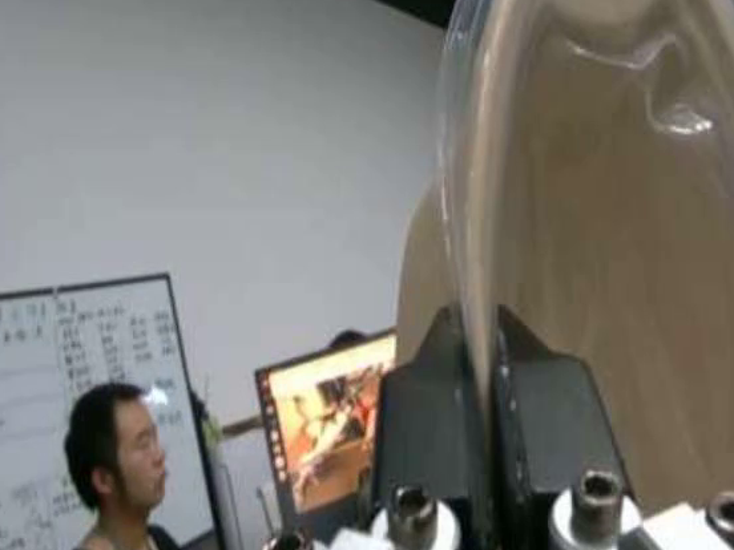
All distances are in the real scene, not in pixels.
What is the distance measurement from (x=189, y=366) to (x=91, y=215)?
640mm

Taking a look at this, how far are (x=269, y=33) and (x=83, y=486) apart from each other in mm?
2696

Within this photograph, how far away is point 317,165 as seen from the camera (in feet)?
13.13

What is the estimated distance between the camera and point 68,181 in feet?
9.00

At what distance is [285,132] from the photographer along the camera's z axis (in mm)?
3857

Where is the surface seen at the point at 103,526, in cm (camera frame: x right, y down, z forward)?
(-65.8, 47.6, 165.8)

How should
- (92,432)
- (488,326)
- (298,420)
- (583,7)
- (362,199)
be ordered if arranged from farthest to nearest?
(362,199)
(92,432)
(298,420)
(583,7)
(488,326)

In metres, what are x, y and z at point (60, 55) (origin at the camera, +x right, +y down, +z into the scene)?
(-1.286, -0.696, 2.846)

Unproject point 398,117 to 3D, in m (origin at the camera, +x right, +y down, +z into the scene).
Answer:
(0.248, -0.880, 4.857)

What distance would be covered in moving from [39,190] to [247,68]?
139.2 cm

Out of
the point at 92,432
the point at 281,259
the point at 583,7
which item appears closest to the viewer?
the point at 583,7

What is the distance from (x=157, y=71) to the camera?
10.599 ft

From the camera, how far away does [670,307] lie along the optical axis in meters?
0.18

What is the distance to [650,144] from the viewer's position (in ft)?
0.59

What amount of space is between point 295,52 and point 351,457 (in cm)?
302.9

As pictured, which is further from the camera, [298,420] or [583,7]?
[298,420]

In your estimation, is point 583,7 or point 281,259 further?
point 281,259

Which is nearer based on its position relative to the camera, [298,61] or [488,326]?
[488,326]

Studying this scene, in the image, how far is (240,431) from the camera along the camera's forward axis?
3067 mm

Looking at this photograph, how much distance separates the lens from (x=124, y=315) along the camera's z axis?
2.72 meters

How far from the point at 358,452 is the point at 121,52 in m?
2.29

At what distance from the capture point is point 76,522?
2.41 m

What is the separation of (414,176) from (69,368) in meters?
2.83
